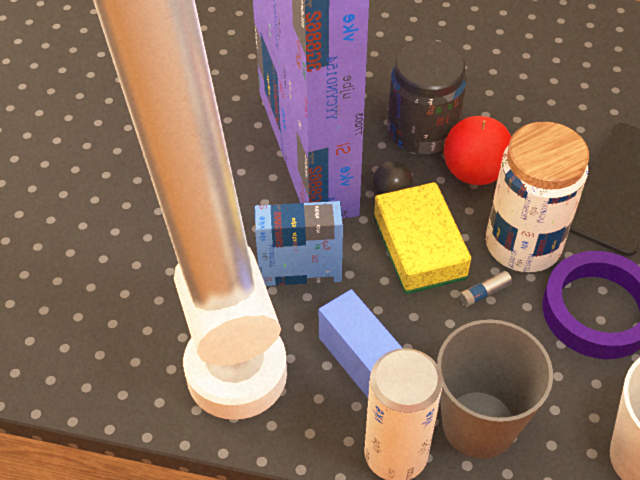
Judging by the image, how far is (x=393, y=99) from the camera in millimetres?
987

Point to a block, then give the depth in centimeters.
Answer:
(354, 337), 83.8 centimeters

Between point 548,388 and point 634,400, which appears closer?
point 548,388

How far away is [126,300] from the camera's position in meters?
0.92

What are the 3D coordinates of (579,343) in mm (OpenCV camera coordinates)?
(230, 92, 873)

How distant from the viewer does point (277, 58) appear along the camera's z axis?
916mm

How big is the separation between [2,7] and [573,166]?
27.90 inches

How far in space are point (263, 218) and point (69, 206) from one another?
0.24 meters

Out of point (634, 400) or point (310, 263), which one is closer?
point (634, 400)

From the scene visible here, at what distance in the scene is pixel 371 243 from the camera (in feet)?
3.14

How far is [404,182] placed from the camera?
961 mm

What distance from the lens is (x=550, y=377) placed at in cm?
76.0

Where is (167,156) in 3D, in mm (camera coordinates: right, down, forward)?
(-92, -50, 592)

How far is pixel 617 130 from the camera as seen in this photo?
3.389 ft

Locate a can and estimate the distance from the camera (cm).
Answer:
[401, 413], 70.9 cm

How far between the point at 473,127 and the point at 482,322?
0.810 feet

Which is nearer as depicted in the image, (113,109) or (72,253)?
(72,253)

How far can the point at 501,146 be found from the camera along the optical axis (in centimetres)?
95.6

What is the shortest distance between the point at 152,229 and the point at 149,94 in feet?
1.42
